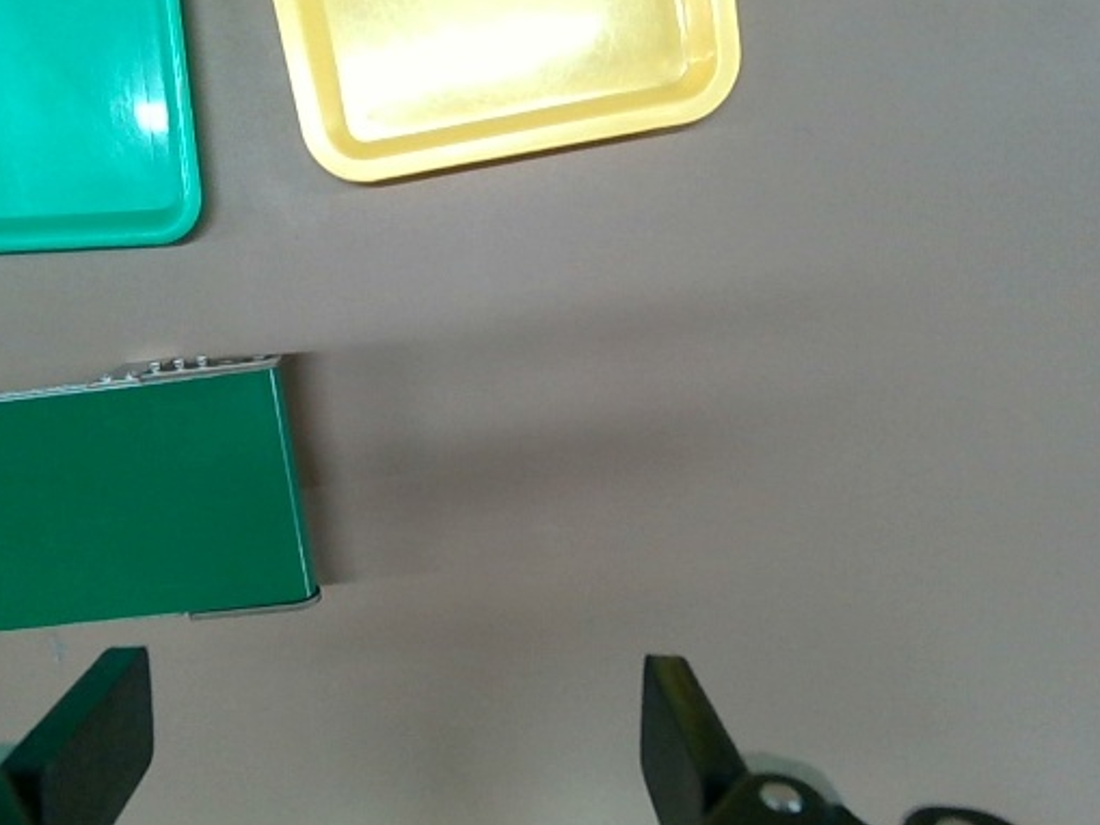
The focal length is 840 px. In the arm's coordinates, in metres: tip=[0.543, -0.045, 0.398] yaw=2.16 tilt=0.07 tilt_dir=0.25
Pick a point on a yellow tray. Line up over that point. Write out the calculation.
Yellow tray: at (485, 3)
Going straight down, the gripper lands at: (451, 351)
Offset right in the image: about 0.025 m
Offset up in the image: about 0.216 m
Image right, in the arm's axes = (cos(yaw), sin(yaw)) = (cos(2.16), sin(2.16)) = (-0.556, 0.831)
Image up, in the arm's axes = (-sin(yaw), cos(yaw)) = (-0.831, -0.556)
Move = offset right * image right + offset up * image up = 0.025 * (-0.556, 0.831) + 0.216 * (-0.831, -0.556) = (-0.193, -0.099) m
Goal = tip + move = (0.543, -0.045) + (-0.193, -0.099) = (0.350, -0.144) m
Length of the move = sqrt((-0.193)^2 + (-0.099)^2) = 0.217 m
Lined up before moving (within 0.02 m)? 0.217 >= 0.02, so no
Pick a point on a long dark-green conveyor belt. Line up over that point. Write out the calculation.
Long dark-green conveyor belt: at (22, 521)
Going straight down, the gripper lands at: (451, 351)
Offset right in the image: about -0.263 m
Offset up in the image: about -0.091 m
Image right, in the arm's axes = (cos(yaw), sin(yaw)) = (cos(2.16), sin(2.16)) = (-0.556, 0.831)
Image up, in the arm's axes = (-sin(yaw), cos(yaw)) = (-0.831, -0.556)
Move = offset right * image right + offset up * image up = -0.263 * (-0.556, 0.831) + (-0.091) * (-0.831, -0.556) = (0.222, -0.168) m
Goal = tip + move = (0.543, -0.045) + (0.222, -0.168) = (0.765, -0.213) m
Length of the move = sqrt(0.222^2 + (-0.168)^2) = 0.278 m
Lined up before moving (within 0.02 m)? 0.278 >= 0.02, so no
